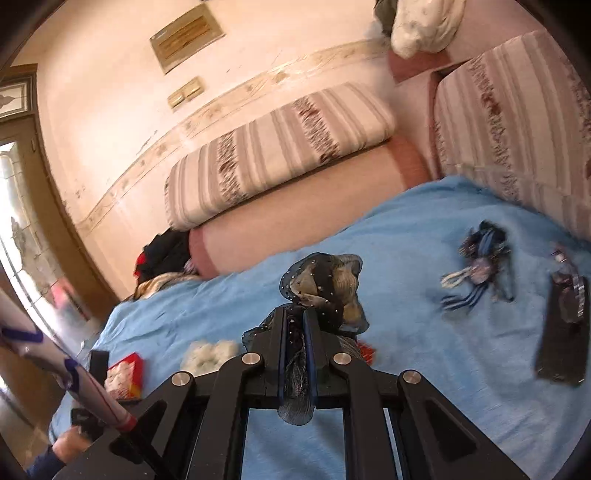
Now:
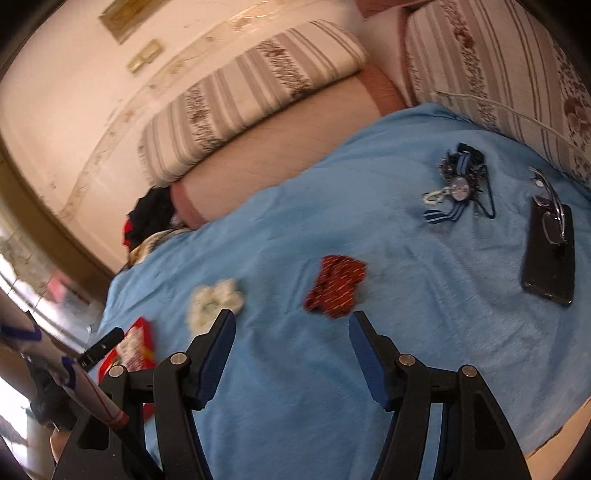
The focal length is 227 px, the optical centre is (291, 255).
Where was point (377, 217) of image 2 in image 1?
[392, 299]
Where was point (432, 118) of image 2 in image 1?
[456, 193]
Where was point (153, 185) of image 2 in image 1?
[172, 225]
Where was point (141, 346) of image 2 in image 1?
[129, 382]
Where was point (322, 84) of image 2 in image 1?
[350, 150]
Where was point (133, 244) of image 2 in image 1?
[143, 278]
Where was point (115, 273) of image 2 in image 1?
[119, 300]
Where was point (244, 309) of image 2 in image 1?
hidden
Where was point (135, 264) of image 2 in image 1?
[141, 298]
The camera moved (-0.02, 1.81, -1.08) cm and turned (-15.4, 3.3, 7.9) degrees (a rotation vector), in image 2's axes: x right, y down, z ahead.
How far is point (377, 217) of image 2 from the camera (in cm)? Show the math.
Match in image 1: (392, 299)
Lens distortion: too large to triangulate
Depth by eye ≈ 32.0 cm
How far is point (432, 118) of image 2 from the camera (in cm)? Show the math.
Match in image 1: (456, 193)
Lens distortion: too large to triangulate
Depth by eye ≈ 39.6 cm
